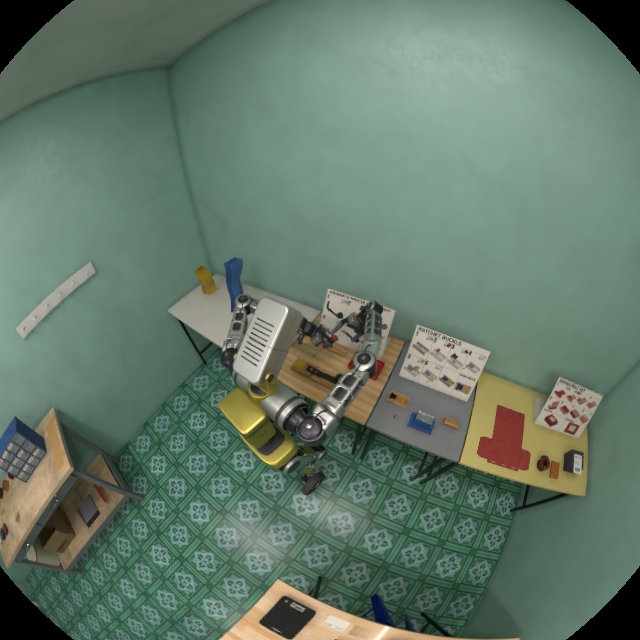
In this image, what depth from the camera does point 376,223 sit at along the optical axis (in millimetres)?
1076

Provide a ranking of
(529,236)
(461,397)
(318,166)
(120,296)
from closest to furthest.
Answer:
(529,236)
(318,166)
(461,397)
(120,296)

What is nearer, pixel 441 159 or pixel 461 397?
pixel 441 159

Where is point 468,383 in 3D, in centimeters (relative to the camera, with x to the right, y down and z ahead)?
(77.9, 33.3, 108.4)

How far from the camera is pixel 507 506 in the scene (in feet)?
3.636

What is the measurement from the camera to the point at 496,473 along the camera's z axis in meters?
0.785

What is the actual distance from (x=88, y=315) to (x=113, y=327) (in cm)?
24.6

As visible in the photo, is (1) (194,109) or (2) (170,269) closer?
(1) (194,109)

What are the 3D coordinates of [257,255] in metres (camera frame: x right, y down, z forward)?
(-0.455, -0.470, 1.692)

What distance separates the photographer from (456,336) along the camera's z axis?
1.209m

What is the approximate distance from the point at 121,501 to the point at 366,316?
2.315 meters

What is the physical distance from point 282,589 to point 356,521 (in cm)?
86.7

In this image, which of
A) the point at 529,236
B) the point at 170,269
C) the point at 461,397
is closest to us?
the point at 529,236

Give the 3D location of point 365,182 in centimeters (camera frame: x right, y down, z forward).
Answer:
(20.6, -62.1, 96.6)

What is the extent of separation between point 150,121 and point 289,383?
81.88 inches

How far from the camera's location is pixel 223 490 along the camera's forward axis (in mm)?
1461

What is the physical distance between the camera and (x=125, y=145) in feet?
3.187

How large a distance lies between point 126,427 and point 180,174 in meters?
2.315

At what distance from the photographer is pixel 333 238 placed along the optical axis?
1264 mm

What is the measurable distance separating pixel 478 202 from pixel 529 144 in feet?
1.128

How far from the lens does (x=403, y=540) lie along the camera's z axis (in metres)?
1.129

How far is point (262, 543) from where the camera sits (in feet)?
3.829
